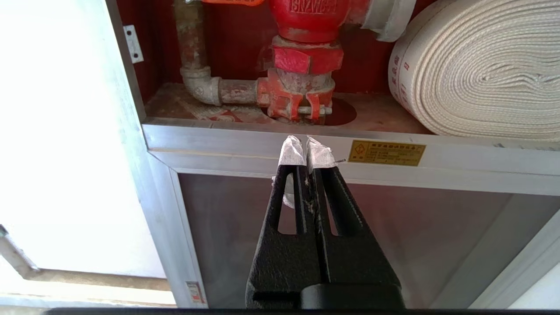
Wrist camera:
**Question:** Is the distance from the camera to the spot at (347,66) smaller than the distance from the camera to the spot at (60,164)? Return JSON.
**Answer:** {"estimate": true}

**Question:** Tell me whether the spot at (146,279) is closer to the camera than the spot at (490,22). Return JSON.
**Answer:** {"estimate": false}

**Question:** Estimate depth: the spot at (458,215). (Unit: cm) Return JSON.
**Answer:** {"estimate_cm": 43.8}

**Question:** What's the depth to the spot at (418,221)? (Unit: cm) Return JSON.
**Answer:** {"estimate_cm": 45.0}

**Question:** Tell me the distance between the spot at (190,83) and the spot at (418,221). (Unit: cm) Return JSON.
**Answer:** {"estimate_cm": 40.1}

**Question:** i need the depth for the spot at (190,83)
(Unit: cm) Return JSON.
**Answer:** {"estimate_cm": 39.9}

